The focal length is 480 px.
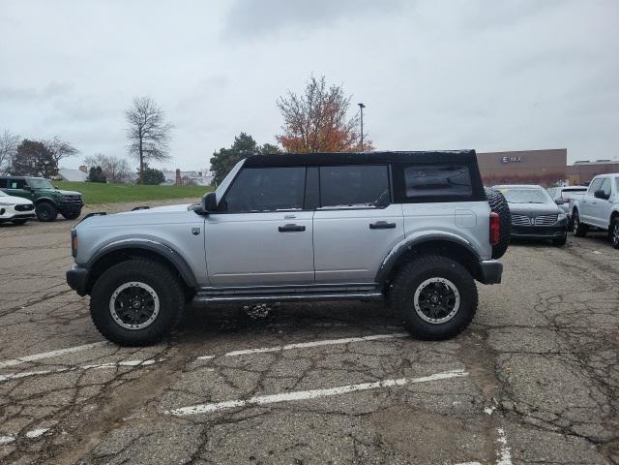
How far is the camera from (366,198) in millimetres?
4789

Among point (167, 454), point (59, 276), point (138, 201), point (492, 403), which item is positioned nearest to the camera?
point (167, 454)

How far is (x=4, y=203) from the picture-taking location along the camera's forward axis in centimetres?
1780

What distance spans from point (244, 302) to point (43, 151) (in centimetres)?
6569

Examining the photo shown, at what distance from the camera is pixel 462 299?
461cm

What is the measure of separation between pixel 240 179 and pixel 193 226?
64 centimetres

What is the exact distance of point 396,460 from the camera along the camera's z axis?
2744mm

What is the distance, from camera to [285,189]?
4793 mm

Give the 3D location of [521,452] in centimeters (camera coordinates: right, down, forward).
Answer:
(123, 127, 280)

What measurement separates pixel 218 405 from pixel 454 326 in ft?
7.84

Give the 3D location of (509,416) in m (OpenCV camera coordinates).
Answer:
(1.33, 1.22, 3.23)

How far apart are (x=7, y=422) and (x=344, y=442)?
2253mm

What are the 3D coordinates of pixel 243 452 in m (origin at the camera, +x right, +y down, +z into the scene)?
(-0.39, 1.29, 2.83)

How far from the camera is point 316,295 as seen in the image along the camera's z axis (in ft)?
15.3

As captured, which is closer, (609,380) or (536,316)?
(609,380)

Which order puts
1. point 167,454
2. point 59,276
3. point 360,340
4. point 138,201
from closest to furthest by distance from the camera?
point 167,454 → point 360,340 → point 59,276 → point 138,201

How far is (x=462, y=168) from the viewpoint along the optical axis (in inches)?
190

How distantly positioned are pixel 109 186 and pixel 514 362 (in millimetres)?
48207

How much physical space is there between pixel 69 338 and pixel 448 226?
4.02 m

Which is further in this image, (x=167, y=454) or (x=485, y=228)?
(x=485, y=228)

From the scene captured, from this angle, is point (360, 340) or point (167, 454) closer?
point (167, 454)

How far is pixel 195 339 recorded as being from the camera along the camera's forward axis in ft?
16.1

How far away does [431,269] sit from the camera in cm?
458
